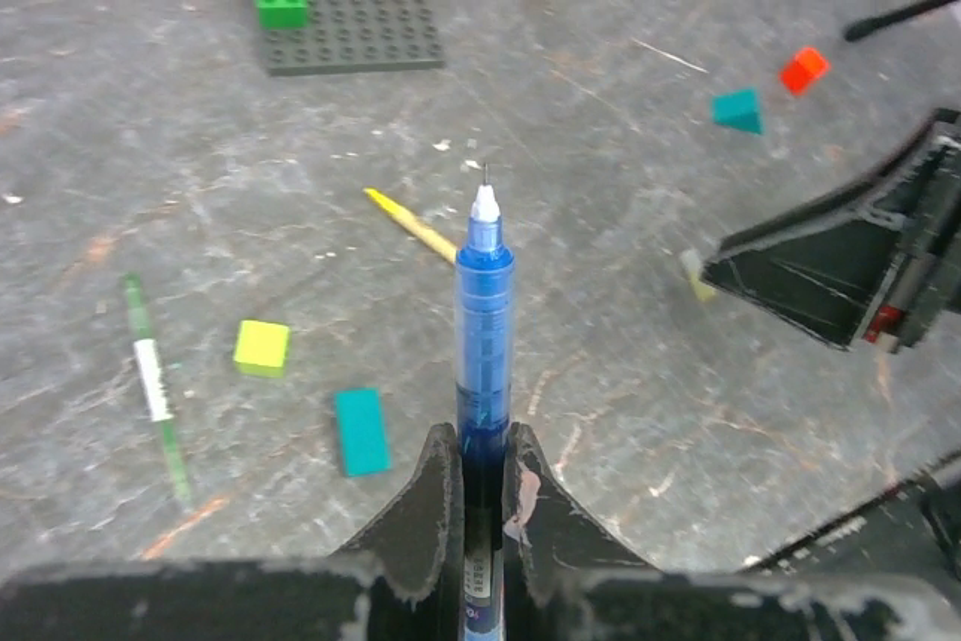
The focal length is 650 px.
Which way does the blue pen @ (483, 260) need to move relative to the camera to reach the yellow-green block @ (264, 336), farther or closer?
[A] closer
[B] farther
B
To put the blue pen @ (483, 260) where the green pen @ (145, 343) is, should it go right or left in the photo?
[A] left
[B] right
A
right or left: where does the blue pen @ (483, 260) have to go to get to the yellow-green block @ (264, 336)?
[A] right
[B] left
B
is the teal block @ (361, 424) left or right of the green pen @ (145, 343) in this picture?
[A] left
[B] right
B
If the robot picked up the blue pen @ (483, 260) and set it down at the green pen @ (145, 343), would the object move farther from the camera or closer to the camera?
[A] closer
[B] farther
B
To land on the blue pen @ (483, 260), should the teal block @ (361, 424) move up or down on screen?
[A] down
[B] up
B
